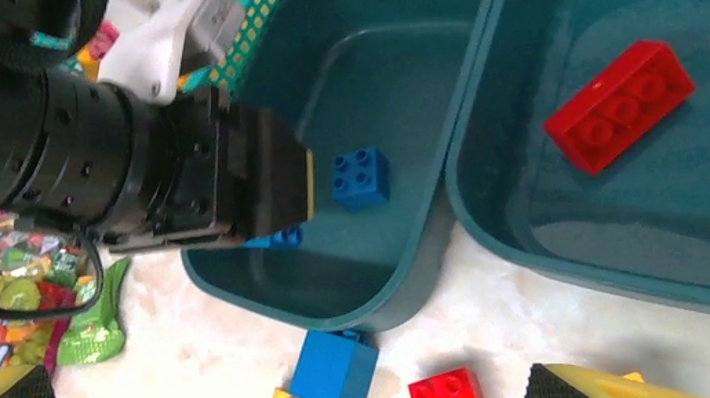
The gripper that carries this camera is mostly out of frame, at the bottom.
tool tip to the red lego at pixel x=644, y=84 along axis: 19.1cm.
sideways alignment to the blue brick at pixel x=332, y=378: Right: 2.4cm.
the red lego at pixel x=644, y=84 left/right from fingers: Right: 17.6cm.
